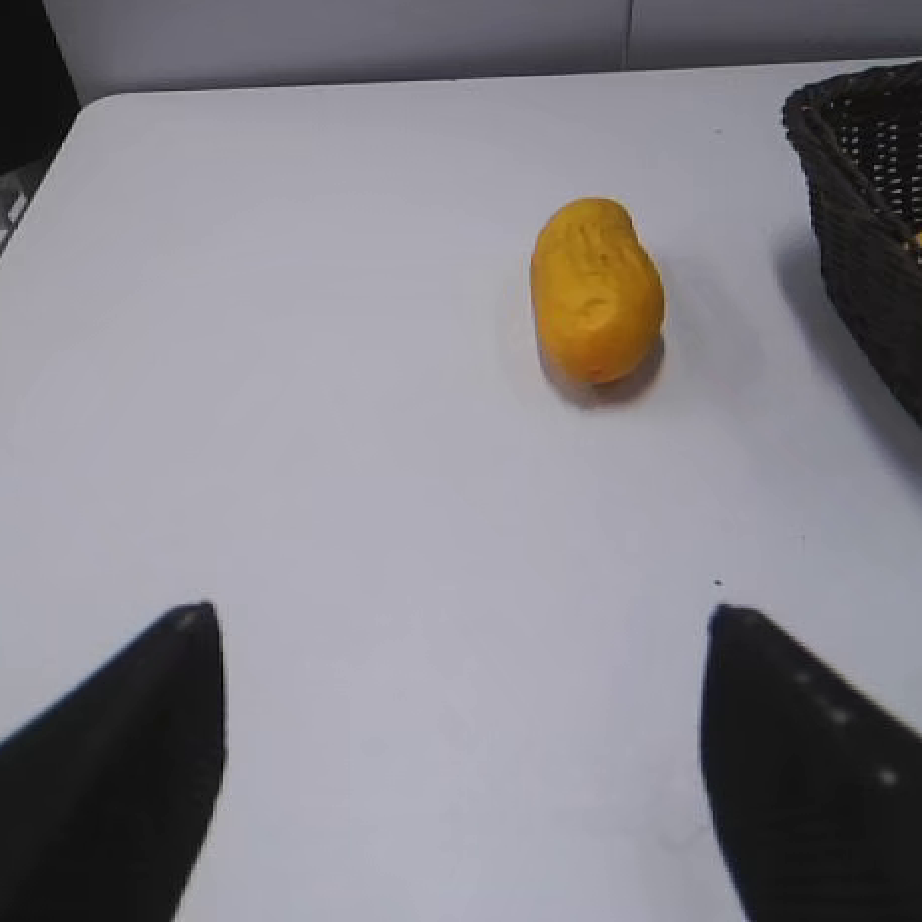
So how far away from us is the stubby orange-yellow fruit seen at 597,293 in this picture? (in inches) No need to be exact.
That's 18 in.

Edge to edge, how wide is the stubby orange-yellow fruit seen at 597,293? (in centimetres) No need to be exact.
I'd say 6 cm.

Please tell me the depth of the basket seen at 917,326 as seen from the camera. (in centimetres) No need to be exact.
Maybe 40 cm.

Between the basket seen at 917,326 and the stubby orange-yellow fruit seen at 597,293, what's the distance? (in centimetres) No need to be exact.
They're about 13 cm apart.

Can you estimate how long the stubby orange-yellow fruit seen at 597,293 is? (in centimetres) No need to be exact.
I'd say 10 cm.

